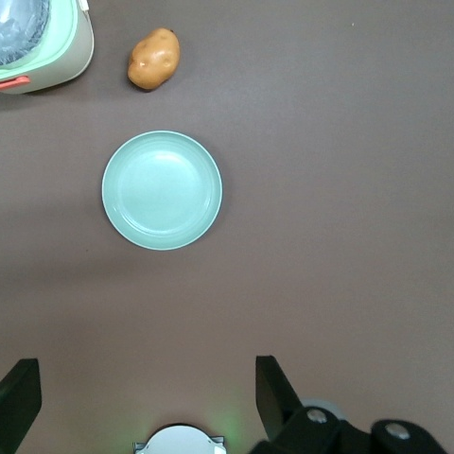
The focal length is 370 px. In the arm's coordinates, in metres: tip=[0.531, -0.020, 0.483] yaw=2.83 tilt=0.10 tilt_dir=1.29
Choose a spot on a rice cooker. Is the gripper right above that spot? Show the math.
Rice cooker: at (9, 46)
Spot straight below the gripper: (168, 193)
Offset right in the picture ≈ -0.174 m
Offset up in the picture ≈ 0.197 m
Picture right, in the arm's axes = (cos(yaw), sin(yaw)) = (cos(2.83), sin(2.83)) = (-0.952, 0.307)
Picture up, in the arm's axes = (-sin(yaw), cos(yaw)) = (-0.307, -0.952)
Move = offset right × picture right + offset up × picture up = -0.174 × (-0.952, 0.307) + 0.197 × (-0.307, -0.952) = (0.105, -0.241) m
New position = tip + move = (0.531, -0.020) + (0.105, -0.241) = (0.636, -0.261) m
Distance to move = √(0.105² + (-0.241)²) = 0.263 m
Lined up (within 0.02 m)? 0.263 ≥ 0.02, so no
